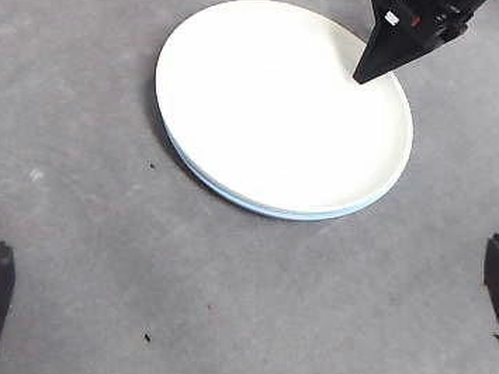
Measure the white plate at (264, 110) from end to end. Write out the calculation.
Actual span ≈ 20.7 cm
Edges: (161, 51), (401, 171)
Apparent span = √((401 − 161)² + (171 − 51)²) = 268 px
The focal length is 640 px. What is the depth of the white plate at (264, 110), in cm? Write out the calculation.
Distance = focal length × actual span / apparent span = 640 × 20.7 / 268 = 49.4 cm
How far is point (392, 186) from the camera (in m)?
0.476
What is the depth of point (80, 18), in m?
0.535
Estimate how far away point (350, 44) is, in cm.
56.5
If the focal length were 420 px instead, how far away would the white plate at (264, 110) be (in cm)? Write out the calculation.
Distance = focal length × actual span / apparent span = 420 × 20.7 / 268 = 32.4 cm
